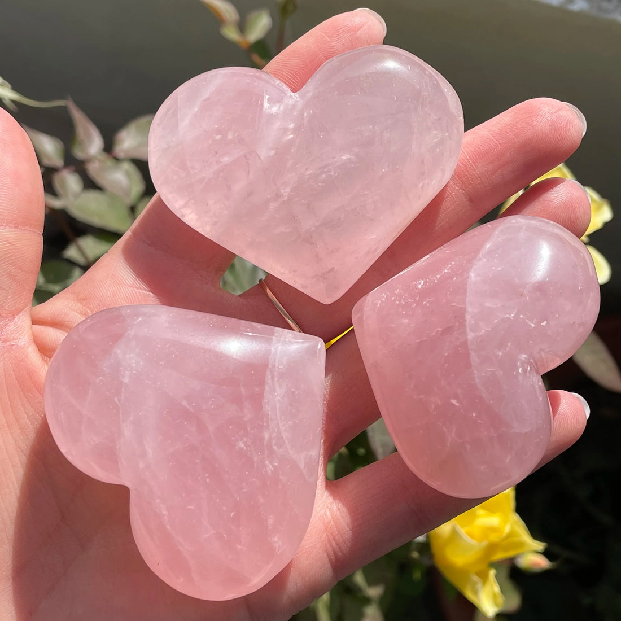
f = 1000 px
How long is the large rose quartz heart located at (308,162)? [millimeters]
About 86 mm.
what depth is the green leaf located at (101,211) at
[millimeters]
About 308 mm.
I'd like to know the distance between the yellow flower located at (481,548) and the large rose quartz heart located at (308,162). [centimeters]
About 11.8 cm.
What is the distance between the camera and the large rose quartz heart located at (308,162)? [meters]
About 0.277 m.
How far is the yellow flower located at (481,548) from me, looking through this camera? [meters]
About 0.280 m.
